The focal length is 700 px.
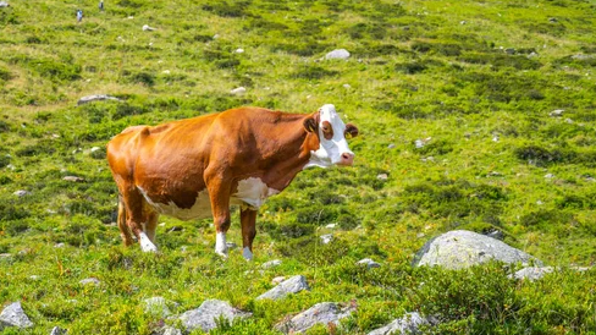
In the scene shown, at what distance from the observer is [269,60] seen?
3844 centimetres

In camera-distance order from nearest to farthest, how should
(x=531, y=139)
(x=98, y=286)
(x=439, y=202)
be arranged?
1. (x=98, y=286)
2. (x=439, y=202)
3. (x=531, y=139)

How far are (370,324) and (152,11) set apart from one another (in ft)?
146

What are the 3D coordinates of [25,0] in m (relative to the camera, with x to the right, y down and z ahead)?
(-18.56, -11.33, 47.45)

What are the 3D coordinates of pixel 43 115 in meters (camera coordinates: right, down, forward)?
(-10.44, -2.13, 28.56)

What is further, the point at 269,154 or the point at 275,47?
the point at 275,47

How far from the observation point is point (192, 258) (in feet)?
35.9

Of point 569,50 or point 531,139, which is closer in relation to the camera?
point 531,139

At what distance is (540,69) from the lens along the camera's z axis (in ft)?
120

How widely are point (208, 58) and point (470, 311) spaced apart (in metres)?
33.4

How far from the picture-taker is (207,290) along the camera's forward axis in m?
8.51

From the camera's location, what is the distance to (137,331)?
700 cm

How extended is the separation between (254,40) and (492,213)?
26.4 metres

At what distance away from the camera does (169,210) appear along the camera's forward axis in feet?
42.6

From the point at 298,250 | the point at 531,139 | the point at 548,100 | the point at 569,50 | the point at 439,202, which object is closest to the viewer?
the point at 298,250

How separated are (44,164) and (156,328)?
17.7 meters

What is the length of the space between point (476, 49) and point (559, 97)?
1172cm

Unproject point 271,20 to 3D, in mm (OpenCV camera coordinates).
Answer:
(-1826, -10204, 48725)

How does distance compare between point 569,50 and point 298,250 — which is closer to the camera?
point 298,250

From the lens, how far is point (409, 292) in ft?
23.3

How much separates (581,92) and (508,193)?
43.2 feet

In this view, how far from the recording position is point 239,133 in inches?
459

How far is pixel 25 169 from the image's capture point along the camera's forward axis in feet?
74.0
